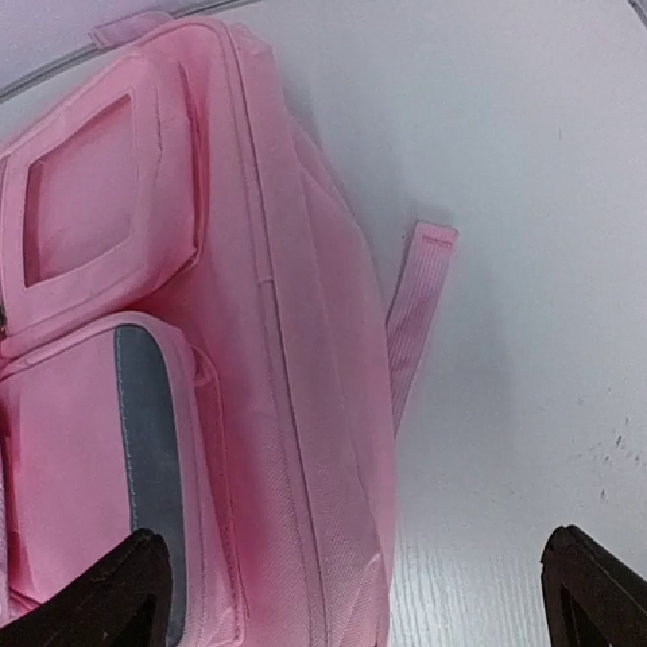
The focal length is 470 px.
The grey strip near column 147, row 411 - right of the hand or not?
nope
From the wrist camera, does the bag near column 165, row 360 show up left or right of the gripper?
left
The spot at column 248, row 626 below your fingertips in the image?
Yep.
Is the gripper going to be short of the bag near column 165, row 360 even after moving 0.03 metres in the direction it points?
yep
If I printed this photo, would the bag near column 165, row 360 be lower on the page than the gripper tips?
Nope.
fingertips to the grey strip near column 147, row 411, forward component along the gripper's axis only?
5 centimetres more.
